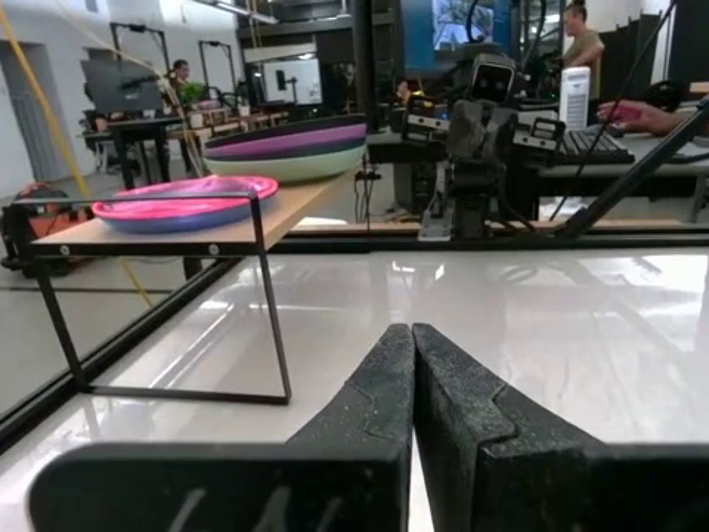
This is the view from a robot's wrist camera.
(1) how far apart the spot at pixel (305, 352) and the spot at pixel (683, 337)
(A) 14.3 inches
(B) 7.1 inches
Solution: A
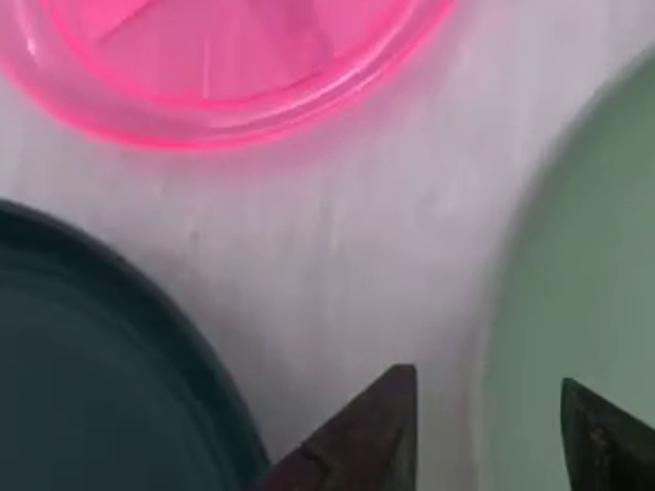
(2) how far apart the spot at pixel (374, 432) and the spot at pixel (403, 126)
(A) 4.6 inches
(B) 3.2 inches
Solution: A
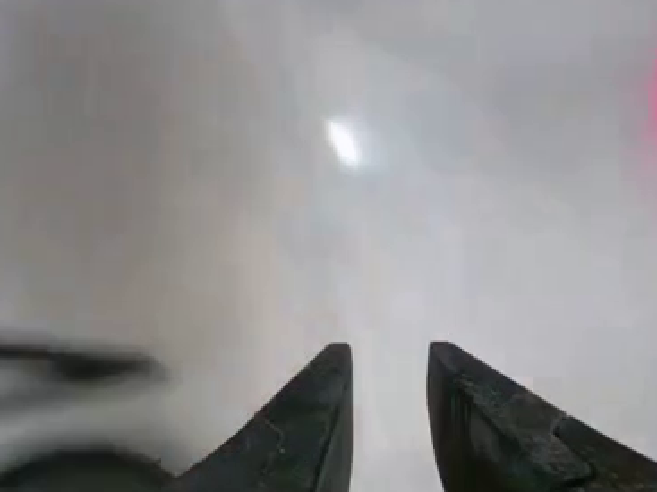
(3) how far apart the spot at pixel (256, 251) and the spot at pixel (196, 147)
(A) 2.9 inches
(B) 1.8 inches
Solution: A
